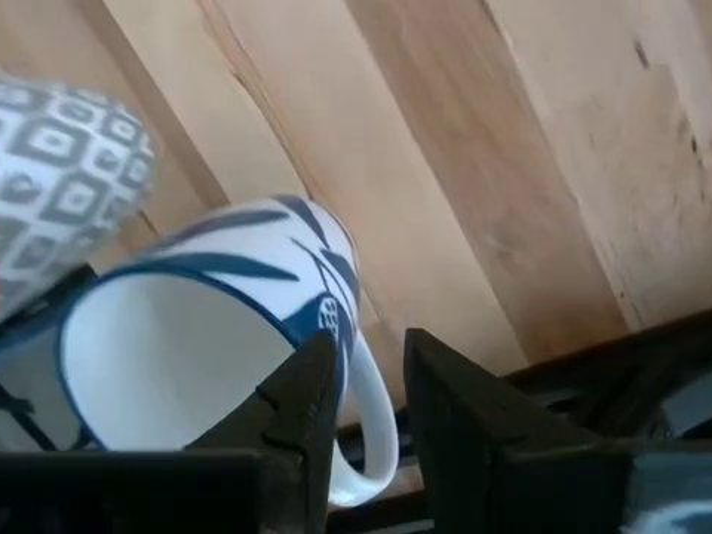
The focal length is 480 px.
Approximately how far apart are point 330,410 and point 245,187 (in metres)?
0.15

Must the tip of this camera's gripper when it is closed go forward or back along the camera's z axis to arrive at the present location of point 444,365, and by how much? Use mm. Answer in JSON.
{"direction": "back", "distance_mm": 23}

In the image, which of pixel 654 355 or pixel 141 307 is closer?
pixel 141 307

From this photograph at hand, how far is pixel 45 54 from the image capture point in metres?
0.21

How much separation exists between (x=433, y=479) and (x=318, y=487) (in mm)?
23

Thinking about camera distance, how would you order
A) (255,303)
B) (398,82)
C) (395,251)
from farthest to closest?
(395,251), (398,82), (255,303)

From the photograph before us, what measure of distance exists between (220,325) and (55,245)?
0.07 m

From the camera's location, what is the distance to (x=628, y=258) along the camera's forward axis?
205mm

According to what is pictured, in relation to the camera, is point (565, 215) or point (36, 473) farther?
point (565, 215)

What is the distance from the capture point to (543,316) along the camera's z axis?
0.22m

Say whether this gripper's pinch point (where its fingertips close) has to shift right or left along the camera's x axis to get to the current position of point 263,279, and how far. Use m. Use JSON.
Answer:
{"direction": "left", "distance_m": 0.028}

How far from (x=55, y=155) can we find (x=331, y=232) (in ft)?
0.32

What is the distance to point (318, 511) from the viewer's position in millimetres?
76

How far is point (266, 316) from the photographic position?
11.8 cm

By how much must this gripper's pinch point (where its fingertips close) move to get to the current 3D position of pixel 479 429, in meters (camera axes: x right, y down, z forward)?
(0.013, 0.003, -0.043)

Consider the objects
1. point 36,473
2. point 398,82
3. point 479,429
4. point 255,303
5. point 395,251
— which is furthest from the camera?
point 395,251

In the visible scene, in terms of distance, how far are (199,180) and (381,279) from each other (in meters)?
0.10

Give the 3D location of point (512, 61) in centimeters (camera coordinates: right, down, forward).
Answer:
(5.8, -7.7, 18.3)

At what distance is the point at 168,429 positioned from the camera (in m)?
0.14

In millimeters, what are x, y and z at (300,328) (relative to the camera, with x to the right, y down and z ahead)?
(-14, 16, 122)

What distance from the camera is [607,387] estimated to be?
203 mm

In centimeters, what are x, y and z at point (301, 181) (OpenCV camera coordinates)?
(-2.5, -3.8, 21.5)

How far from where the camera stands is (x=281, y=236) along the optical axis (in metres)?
0.15

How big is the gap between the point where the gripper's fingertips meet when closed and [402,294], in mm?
120

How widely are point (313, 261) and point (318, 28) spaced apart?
0.10 m

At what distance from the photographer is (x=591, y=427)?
0.620ft

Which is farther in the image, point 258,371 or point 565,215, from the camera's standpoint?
point 565,215
